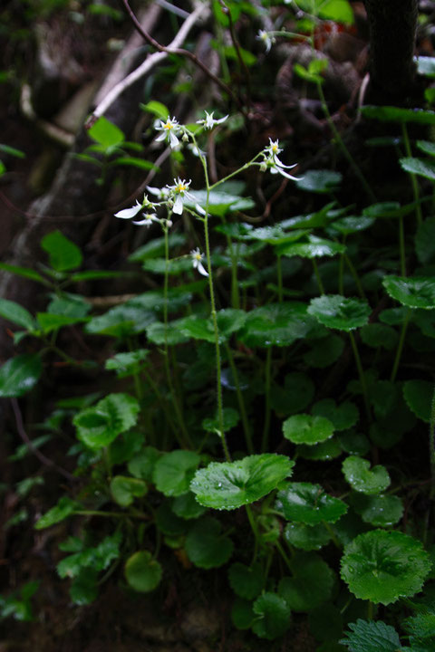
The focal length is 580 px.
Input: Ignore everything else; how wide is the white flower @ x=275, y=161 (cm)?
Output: Best guess: 1.4 centimetres.
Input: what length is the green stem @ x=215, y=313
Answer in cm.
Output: I make the green stem @ x=215, y=313 about 17.4 centimetres.
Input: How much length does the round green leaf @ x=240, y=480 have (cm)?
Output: My estimate is 5.1 centimetres.
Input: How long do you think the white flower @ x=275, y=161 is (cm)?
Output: About 2.2 centimetres, I think.
